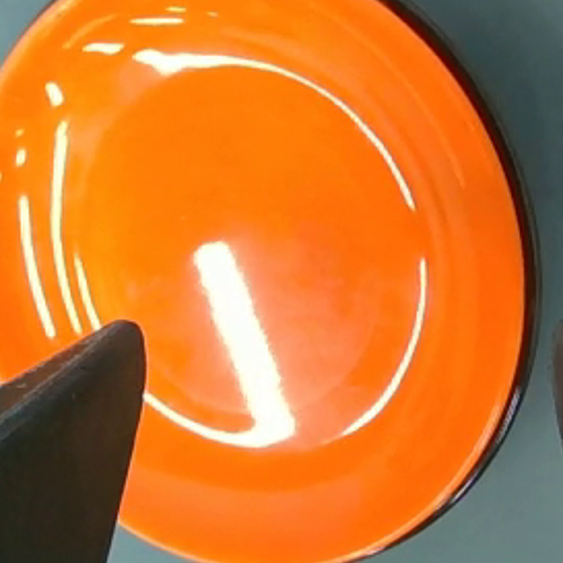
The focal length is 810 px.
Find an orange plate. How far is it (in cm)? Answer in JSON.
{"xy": [232, 153], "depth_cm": 20.0}
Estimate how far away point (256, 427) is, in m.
0.209
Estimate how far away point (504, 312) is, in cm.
17.2
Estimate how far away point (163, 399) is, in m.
0.218
